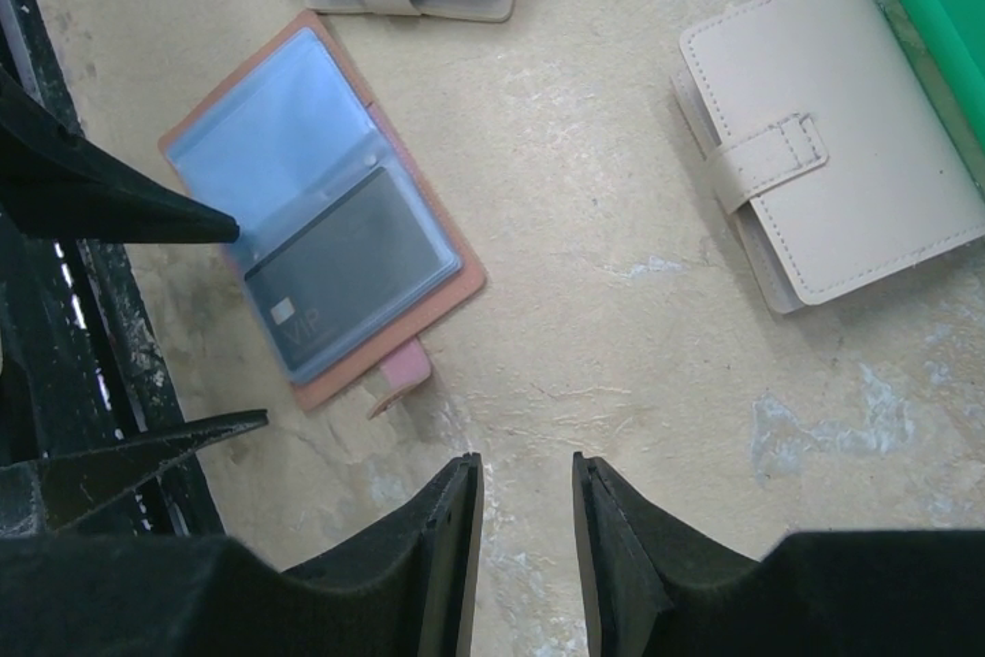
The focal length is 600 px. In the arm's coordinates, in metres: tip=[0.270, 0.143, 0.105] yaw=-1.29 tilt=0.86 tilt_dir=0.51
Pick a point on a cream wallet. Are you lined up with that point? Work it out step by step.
Cream wallet: pixel (846, 188)
Going straight down, the gripper lands at: (586, 446)
Error right in the image ≈ 0.092 m
Error up in the image ≈ 0.088 m
Image right, in the arm's axes = (cos(yaw), sin(yaw)) = (cos(-1.29), sin(-1.29)) = (0.277, -0.961)
Image up, in the arm's axes = (-sin(yaw), cos(yaw)) = (0.961, 0.277)
Move = error right * image right + error up * image up = 0.092 * (0.277, -0.961) + 0.088 * (0.961, 0.277) = (0.110, -0.064) m
New position = tip + move = (0.270, 0.143) + (0.110, -0.064) = (0.380, 0.079) m
Distance to move = sqrt(0.110^2 + (-0.064)^2) = 0.127 m
Lined up (within 0.02 m)? 0.127 >= 0.02, so no
